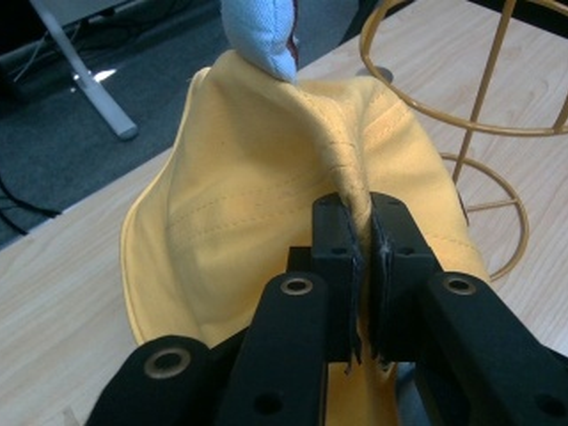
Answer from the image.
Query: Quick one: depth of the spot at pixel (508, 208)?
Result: Looks like 36.1 cm.
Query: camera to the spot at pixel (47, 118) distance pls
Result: Somewhere near 151.6 cm.
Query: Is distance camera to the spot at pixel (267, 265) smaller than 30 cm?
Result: yes
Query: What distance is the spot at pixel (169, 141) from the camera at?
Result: Its depth is about 136.8 cm.
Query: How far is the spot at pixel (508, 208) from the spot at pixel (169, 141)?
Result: About 120.5 cm apart.
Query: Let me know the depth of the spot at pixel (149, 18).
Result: Roughly 188.5 cm from the viewpoint.
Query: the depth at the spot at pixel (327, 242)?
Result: Its depth is about 8.4 cm.
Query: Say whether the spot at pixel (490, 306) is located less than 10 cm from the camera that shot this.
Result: yes
